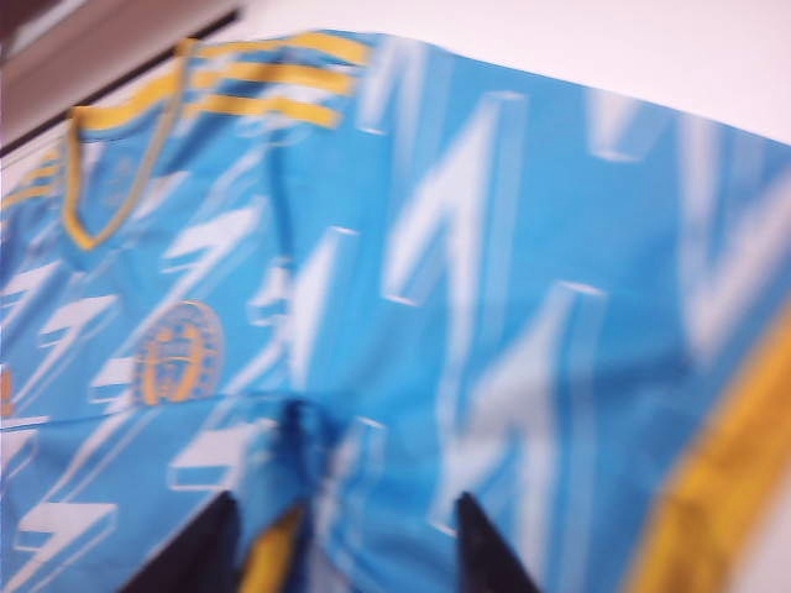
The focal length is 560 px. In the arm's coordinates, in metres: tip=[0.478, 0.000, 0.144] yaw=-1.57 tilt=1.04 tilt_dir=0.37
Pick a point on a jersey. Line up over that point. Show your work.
Jersey: pixel (494, 247)
Going straight down, the gripper lands at: (556, 522)
Offset right in the picture ≈ -0.014 m
Offset up in the picture ≈ 0.099 m
Picture right, in the arm's axes = (cos(yaw), sin(yaw)) = (cos(-1.57), sin(-1.57)) = (0.001, -1.000)
Picture up, in the arm's axes = (-sin(yaw), cos(yaw)) = (1.000, 0.001)
Move = offset right * picture right + offset up * picture up = -0.014 * (0.001, -1.000) + 0.099 * (1.000, 0.001) = (0.099, 0.014) m
New position = tip + move = (0.478, 0.000) + (0.099, 0.014) = (0.577, 0.014) m
Length of the move = sqrt(0.099^2 + 0.014^2) = 0.100 m
Already lined up (within 0.02 m)? 0.100 >= 0.02, so no
